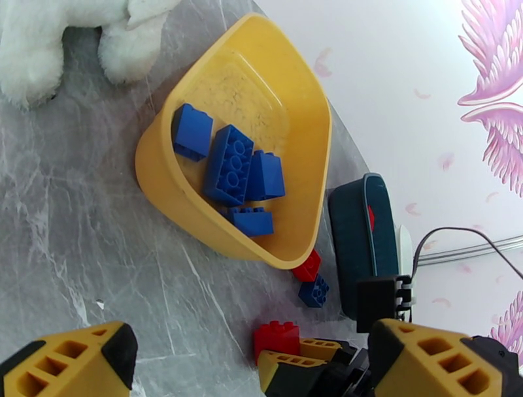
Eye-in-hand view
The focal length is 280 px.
In the photo, the small blue brick at (191, 127) is found to the left of the gripper.
Projected onto the approach axis, the distance from the fingertips to the yellow tray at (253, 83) comes to 288 millimetres.
You point straight at the yellow tray after moving 1 millimetre to the left and 72 millimetres up.
In the gripper's own frame, the small blue brick at (191, 127)'s up/down displacement from the approach line is 42 millimetres up.
The distance from the camera to the small blue brick at (191, 127) is 212 millimetres.
